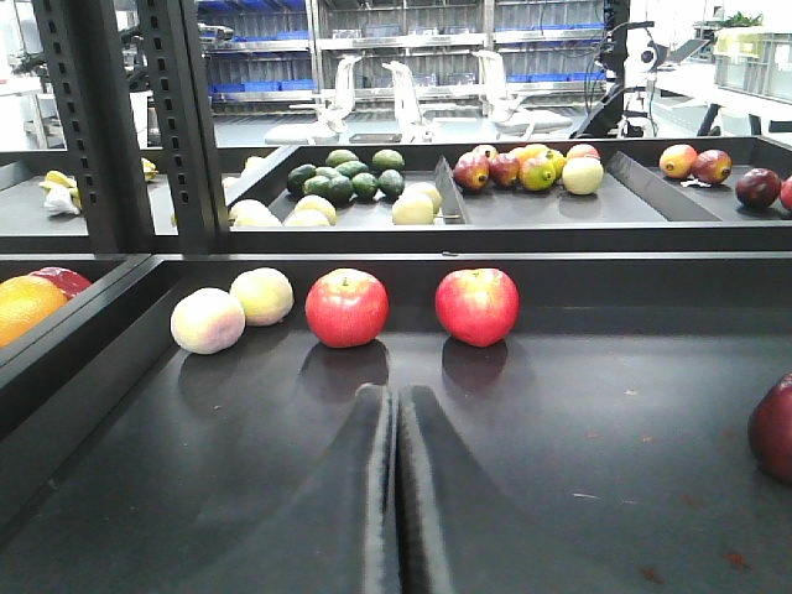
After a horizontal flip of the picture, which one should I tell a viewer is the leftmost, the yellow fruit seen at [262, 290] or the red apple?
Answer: The red apple
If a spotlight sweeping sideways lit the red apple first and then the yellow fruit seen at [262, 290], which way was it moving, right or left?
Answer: Left
